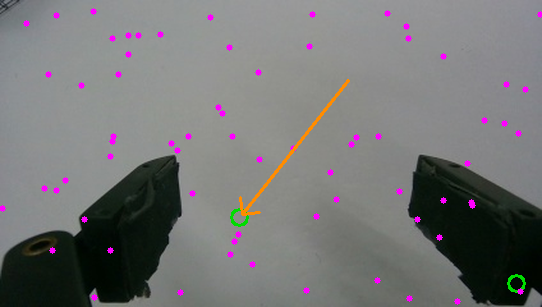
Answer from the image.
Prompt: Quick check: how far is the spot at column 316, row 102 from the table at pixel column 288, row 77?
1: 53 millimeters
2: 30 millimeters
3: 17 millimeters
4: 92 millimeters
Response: 2: 30 millimeters

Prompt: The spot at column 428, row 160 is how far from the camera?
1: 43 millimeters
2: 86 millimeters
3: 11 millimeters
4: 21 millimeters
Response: 2: 86 millimeters

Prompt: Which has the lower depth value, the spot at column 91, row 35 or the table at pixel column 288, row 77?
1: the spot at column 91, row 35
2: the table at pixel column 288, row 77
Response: 2: the table at pixel column 288, row 77

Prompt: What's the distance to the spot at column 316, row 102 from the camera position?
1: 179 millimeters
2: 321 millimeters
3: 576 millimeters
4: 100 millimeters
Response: 1: 179 millimeters

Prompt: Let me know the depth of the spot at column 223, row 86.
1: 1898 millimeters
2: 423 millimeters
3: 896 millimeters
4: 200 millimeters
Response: 4: 200 millimeters

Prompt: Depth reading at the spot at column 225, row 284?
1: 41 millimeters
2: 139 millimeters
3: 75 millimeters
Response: 2: 139 millimeters

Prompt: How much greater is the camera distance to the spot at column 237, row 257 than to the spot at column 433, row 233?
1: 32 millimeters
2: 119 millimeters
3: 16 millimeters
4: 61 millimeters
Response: 4: 61 millimeters

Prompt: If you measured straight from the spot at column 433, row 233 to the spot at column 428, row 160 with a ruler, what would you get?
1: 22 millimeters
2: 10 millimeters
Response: 1: 22 millimeters

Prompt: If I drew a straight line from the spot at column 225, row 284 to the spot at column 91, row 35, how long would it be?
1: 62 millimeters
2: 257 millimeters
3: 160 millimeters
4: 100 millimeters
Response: 2: 257 millimeters

